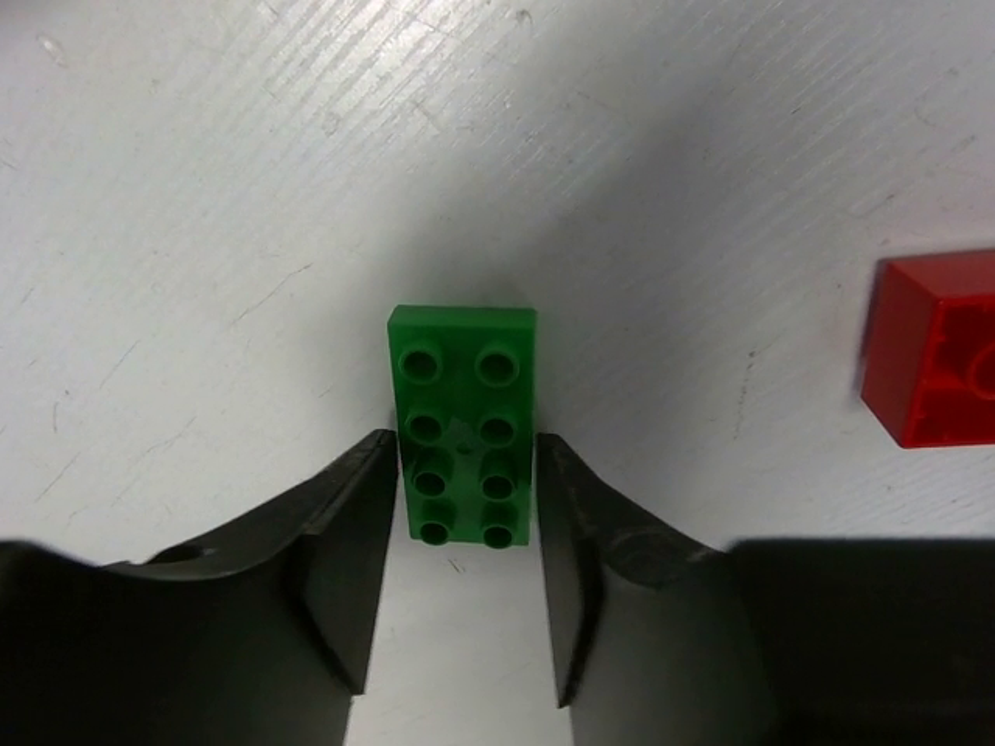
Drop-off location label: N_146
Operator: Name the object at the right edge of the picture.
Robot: A red toy brick
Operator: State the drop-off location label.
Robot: N_146
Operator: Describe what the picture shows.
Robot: A black two-fingered gripper is positioned around a green toy brick on a scuffed pale surface, with a red brick at the right.
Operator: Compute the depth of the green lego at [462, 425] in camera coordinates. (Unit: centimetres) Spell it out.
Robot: fourteen centimetres
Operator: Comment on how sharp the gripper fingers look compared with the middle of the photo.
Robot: The gripper fingers are blurry, while the middle of the photo is fairly sharp.
